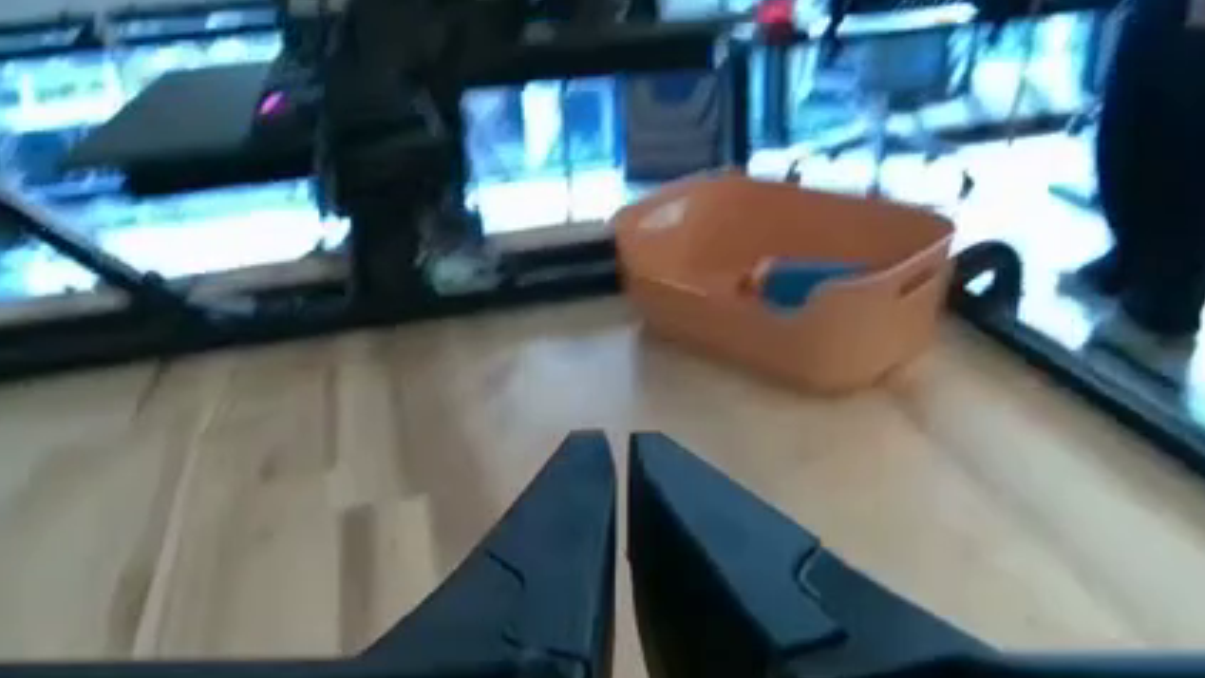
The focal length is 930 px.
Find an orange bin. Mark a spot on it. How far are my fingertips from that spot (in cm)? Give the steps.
Where the fingertips would meet: at (633, 469), depth ≈ 10.9 cm
Orange bin: at (724, 223), depth ≈ 69.0 cm
Forward = object depth - fingertip depth = 69.0 - 10.9 = 58.1 cm
Right of the fingertips ≈ 12.4 cm
Down from the fingertips ≈ -8.3 cm
Total distance = √(forward² + right² + down²) = √(58.1² + 12.4² + (-8.3)²) = 60.0 cm
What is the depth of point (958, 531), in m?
0.42
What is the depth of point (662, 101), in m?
3.60
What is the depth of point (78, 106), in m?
3.01
